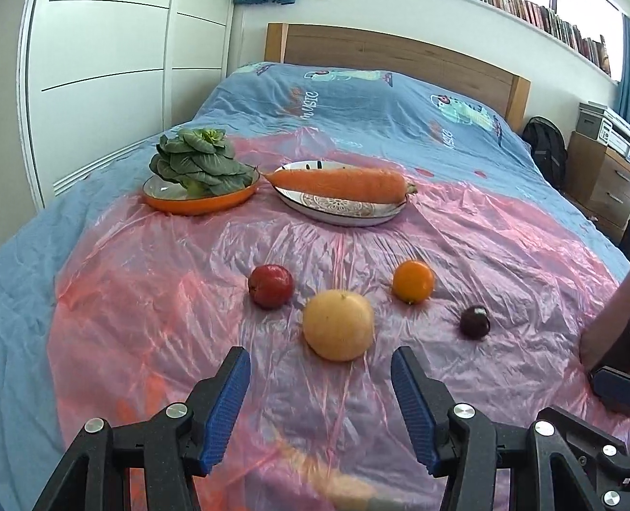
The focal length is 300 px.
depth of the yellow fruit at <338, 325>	185 millimeters
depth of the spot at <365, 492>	117 millimeters
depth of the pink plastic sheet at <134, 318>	183 millimeters
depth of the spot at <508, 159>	1039 millimeters
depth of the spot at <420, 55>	1287 millimeters
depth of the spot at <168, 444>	57 millimeters
